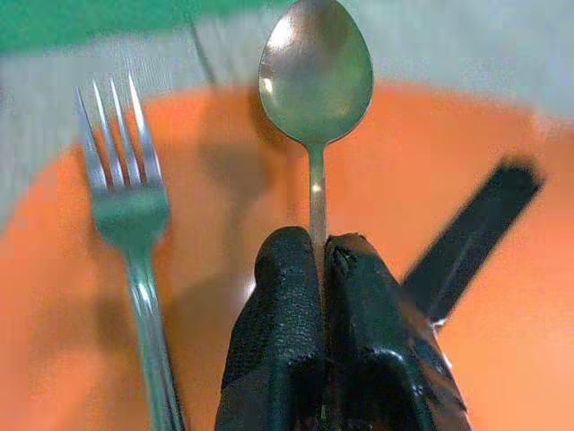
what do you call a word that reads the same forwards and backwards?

it's called a palindrome, like 'level'.

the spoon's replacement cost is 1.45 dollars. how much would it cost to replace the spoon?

1.45 dollars

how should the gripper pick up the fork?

close gently around the middle of its handle and keep clear of the pointy tines.

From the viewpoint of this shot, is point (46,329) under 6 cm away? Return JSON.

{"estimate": false}

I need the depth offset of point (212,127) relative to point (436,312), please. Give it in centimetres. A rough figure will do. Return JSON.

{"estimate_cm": 3}

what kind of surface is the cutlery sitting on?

a round orange surface, like a plate

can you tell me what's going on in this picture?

a black gripper is positioned around the handle of a metal spoon, with a fork to the left and a black-handled utensil to the right over an orange surface.

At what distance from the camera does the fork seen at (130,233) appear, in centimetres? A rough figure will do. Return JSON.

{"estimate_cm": 12}

